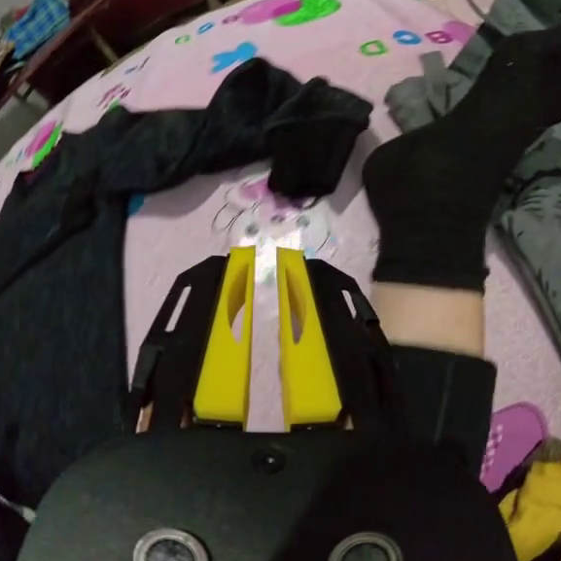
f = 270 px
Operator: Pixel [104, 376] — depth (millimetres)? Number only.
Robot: 291
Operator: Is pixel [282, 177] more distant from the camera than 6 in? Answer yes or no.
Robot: Yes
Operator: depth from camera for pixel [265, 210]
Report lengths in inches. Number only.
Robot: 11.5
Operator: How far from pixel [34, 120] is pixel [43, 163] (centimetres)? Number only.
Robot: 265.9
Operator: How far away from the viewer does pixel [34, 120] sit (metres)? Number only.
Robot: 1.778
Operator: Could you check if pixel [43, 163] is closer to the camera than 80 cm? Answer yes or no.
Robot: Yes
